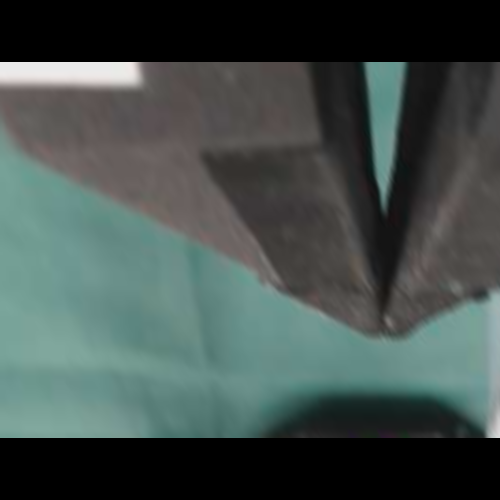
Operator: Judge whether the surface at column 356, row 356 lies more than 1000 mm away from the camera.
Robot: nope
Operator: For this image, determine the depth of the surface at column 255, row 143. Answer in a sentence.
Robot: Its depth is about 95 mm.
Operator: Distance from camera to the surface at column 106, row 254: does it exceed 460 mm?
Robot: yep
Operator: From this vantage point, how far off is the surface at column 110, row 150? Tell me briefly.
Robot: Estimated at 93 mm.
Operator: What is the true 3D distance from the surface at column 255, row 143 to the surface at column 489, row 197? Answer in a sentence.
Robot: It's about 24 mm.
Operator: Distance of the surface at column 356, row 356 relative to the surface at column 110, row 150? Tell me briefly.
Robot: Around 588 mm.
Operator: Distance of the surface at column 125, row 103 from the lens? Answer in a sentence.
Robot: I'd estimate 90 mm.
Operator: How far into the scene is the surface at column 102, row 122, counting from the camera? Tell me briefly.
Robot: About 92 mm.
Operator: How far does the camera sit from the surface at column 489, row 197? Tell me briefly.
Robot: Roughly 105 mm from the viewpoint.
